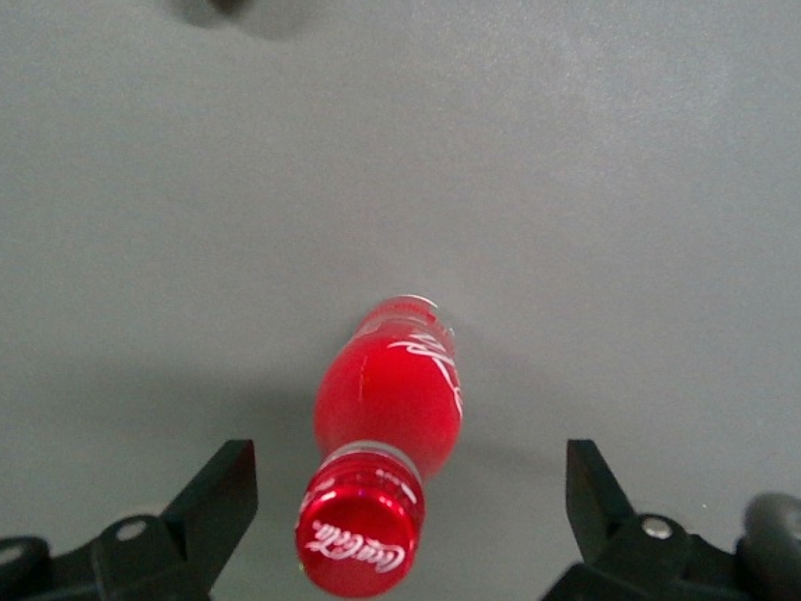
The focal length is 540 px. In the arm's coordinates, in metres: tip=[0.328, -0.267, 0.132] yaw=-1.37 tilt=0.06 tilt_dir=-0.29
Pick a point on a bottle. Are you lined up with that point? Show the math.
Bottle: pixel (390, 406)
Going straight down, the gripper lands at: (404, 451)
Gap right in the picture ≈ -0.003 m
Gap up in the picture ≈ 0.017 m
Picture right, in the arm's axes = (cos(yaw), sin(yaw)) = (cos(-1.37), sin(-1.37)) = (0.199, -0.980)
Picture up, in the arm's axes = (-sin(yaw), cos(yaw)) = (0.980, 0.199)
Move = gap right × picture right + gap up × picture up = -0.003 × (0.199, -0.980) + 0.017 × (0.980, 0.199) = (0.016, 0.006) m
Goal = tip + move = (0.328, -0.267) + (0.016, 0.006) = (0.344, -0.261) m
Distance to move = √(0.016² + 0.006²) = 0.017 m
Lined up (within 0.02 m)? 0.017 < 0.02, so yes
